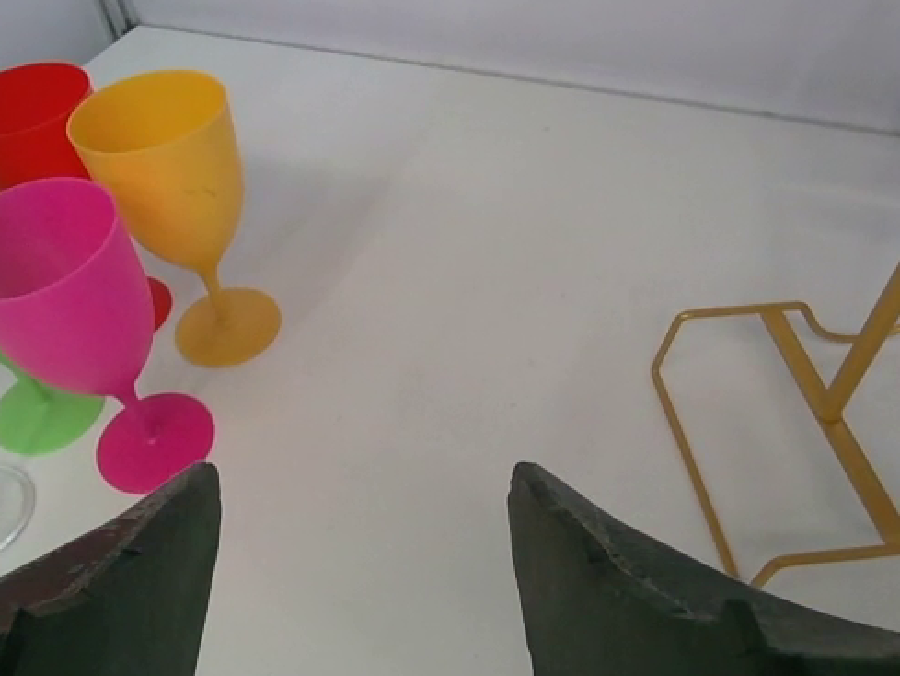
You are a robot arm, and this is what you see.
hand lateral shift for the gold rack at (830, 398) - 0.226 m right.
